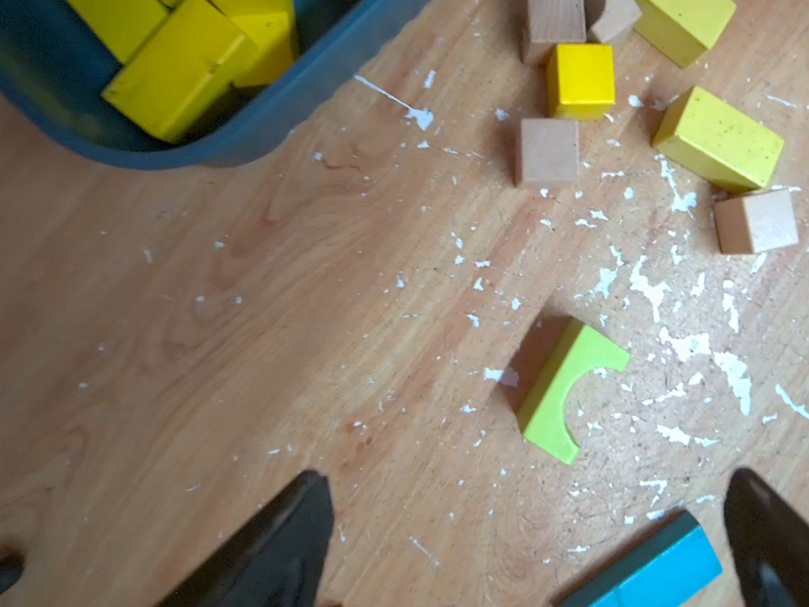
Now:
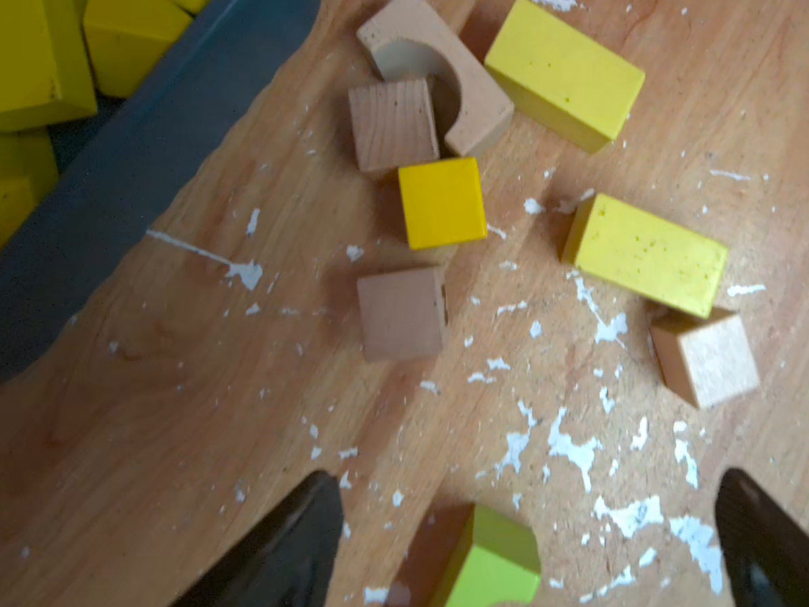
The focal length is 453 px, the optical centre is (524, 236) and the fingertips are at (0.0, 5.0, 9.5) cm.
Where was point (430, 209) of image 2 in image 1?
[577, 76]
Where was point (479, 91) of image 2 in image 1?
out of view
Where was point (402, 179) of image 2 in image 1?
[559, 52]
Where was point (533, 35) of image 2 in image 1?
out of view
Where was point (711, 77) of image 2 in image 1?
[774, 26]
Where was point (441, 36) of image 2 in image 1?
out of view
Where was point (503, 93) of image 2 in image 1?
[634, 3]
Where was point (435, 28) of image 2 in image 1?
out of view
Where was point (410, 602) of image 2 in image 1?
[517, 384]
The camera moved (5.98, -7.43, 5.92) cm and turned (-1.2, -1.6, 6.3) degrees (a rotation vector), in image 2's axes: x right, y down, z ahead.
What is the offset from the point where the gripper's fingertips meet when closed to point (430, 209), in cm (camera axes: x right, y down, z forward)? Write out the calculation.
Same point in image 1: (577, 76)
Lens distortion: small, but non-square pixels can throw off triangulation
Estimated depth: about 16.9 cm
Right of the camera = (x - centre x) * depth / focal length = (430 - 524) * 16.9 / 453 = -3.5 cm
Down from the camera = (y - centre y) * depth / focal length = (209 - 236) * 16.9 / 453 = -1.0 cm
Offset = (right, down, depth) - fingertips = (-3.5, -1.0, 16.9) - (0.0, 5.0, 9.5) = (-3.5, -6.0, 7.4) cm
Between the fingers? no
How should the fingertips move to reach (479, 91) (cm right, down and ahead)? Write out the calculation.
Same point in image 1: out of view, so can't triangulate
Estimated depth: about 17.3 cm
Right of the camera: about -1.7 cm
Down from the camera: about -5.2 cm
Offset = (right, down, depth) - fingertips = (-1.7, -5.2, 17.3) - (0.0, 5.0, 9.5) = (-1.7, -10.2, 7.8) cm
Between the fingers? no
